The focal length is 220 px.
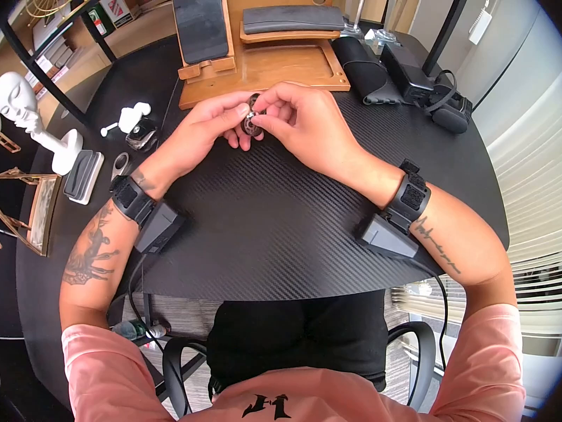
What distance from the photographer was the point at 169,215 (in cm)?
21.3

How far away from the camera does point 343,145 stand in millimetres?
198

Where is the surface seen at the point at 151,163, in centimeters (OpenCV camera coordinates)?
(-14.7, -5.4, 21.0)

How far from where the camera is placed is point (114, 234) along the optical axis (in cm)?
19.8

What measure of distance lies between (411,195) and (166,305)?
3.704 feet

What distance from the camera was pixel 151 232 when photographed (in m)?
0.21

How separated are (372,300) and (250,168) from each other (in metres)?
0.39

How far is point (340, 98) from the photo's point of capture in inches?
12.00

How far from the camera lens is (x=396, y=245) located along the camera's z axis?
7.92 inches

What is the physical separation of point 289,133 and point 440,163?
0.28 m

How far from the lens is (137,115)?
0.956 feet

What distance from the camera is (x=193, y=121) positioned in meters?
0.21

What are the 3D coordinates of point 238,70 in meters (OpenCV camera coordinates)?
(-0.071, -0.238, 0.306)

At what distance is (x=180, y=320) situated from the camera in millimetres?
890

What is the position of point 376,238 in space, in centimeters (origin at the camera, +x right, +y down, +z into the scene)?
(9.6, 2.7, 20.1)

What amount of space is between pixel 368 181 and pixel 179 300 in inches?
40.26
